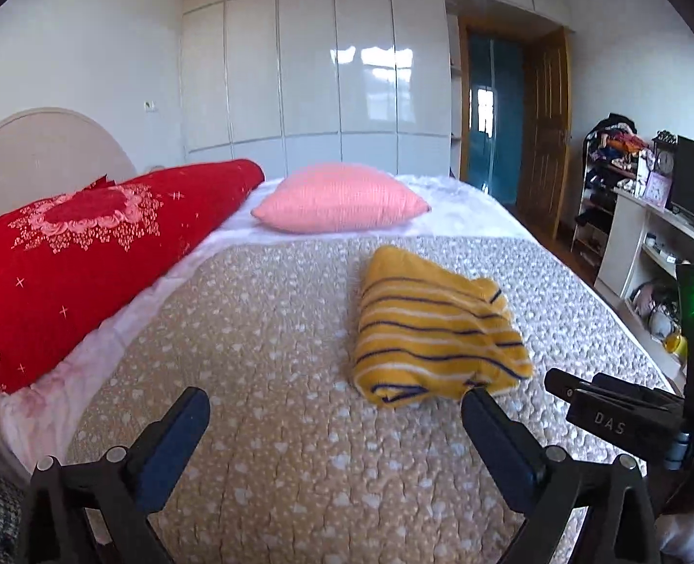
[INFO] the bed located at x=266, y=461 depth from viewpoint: 8.8 in.
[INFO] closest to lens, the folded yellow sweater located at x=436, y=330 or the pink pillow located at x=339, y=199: The folded yellow sweater.
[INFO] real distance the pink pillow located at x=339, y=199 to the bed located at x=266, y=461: 23.0 in.
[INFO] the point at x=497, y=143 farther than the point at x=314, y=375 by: 93.9 in.
